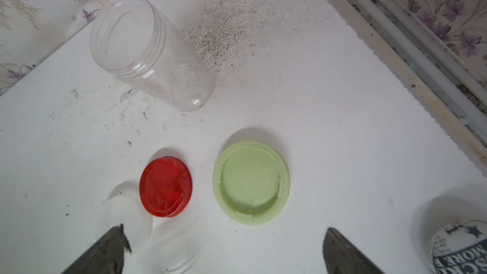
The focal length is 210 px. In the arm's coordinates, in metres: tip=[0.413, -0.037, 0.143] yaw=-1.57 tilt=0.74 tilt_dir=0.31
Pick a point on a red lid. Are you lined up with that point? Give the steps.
Red lid: at (164, 186)
Going straight down, the gripper lands at: (257, 203)
Error right in the image ~ -0.104 m
Error up in the image ~ 0.013 m
Image right, in the arm's axes = (cos(yaw), sin(yaw)) = (cos(-1.57), sin(-1.57)) = (0.001, -1.000)
Image up, in the arm's axes = (-sin(yaw), cos(yaw)) = (1.000, 0.001)
Move = error right * image right + error up * image up = -0.104 * (0.001, -1.000) + 0.013 * (1.000, 0.001) = (0.013, 0.104) m
Goal = tip + move = (0.413, -0.037) + (0.013, 0.104) = (0.426, 0.067) m
Distance to move = sqrt(0.013**2 + 0.104**2) = 0.105 m
Lined up (within 0.02 m)? 0.105 >= 0.02, so no
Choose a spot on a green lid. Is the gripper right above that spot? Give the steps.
Green lid: at (250, 177)
Going straight down, the gripper lands at: (257, 203)
Error right in the image ~ -0.007 m
Error up in the image ~ 0.024 m
Image right, in the arm's axes = (cos(yaw), sin(yaw)) = (cos(-1.57), sin(-1.57)) = (0.001, -1.000)
Image up, in the arm's axes = (-sin(yaw), cos(yaw)) = (1.000, 0.001)
Move = error right * image right + error up * image up = -0.007 * (0.001, -1.000) + 0.024 * (1.000, 0.001) = (0.024, 0.007) m
Goal = tip + move = (0.413, -0.037) + (0.024, 0.007) = (0.437, -0.030) m
Distance to move = sqrt(0.024**2 + 0.007**2) = 0.025 m
Lined up (within 0.02 m)? 0.025 >= 0.02, so no
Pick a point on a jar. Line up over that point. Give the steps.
Jar: at (139, 48)
Going straight down, the gripper lands at: (257, 203)
Error right in the image ~ -0.073 m
Error up in the image ~ 0.114 m
Image right, in the arm's axes = (cos(yaw), sin(yaw)) = (cos(-1.57), sin(-1.57)) = (0.001, -1.000)
Image up, in the arm's axes = (-sin(yaw), cos(yaw)) = (1.000, 0.001)
Move = error right * image right + error up * image up = -0.073 * (0.001, -1.000) + 0.114 * (1.000, 0.001) = (0.114, 0.073) m
Goal = tip + move = (0.413, -0.037) + (0.114, 0.073) = (0.527, 0.036) m
Distance to move = sqrt(0.114**2 + 0.073**2) = 0.135 m
Already lined up (within 0.02 m)? 0.135 >= 0.02, so no
